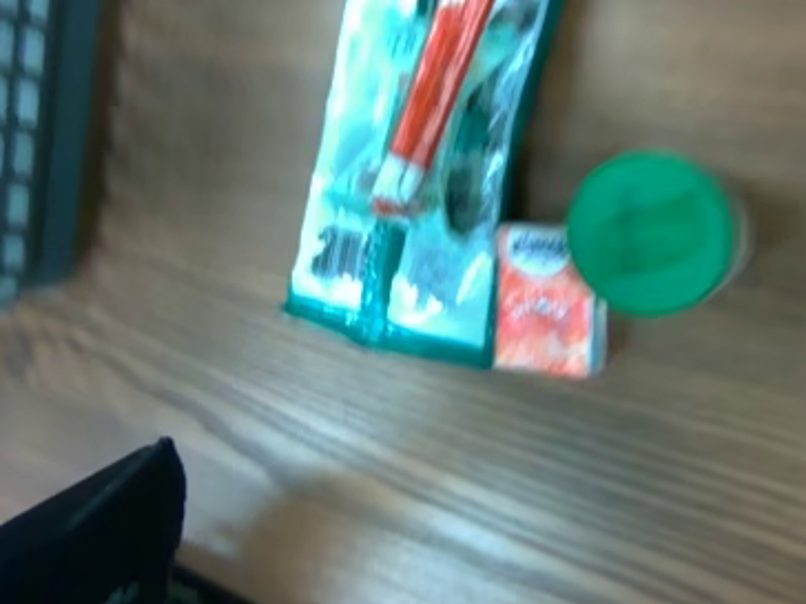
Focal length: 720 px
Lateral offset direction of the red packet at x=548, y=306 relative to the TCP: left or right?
Right, judging by the image.
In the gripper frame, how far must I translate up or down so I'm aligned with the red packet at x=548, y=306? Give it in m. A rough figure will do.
The TCP, moving up or down in the gripper frame to center on the red packet at x=548, y=306, needs to go 0.12 m down.
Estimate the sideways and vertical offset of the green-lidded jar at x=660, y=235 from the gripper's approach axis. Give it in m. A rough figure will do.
It's 0.06 m to the right and 0.05 m down.
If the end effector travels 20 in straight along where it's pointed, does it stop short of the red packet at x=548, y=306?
no
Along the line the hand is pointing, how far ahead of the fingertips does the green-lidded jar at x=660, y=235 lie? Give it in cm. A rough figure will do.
18 cm from the fingertips.
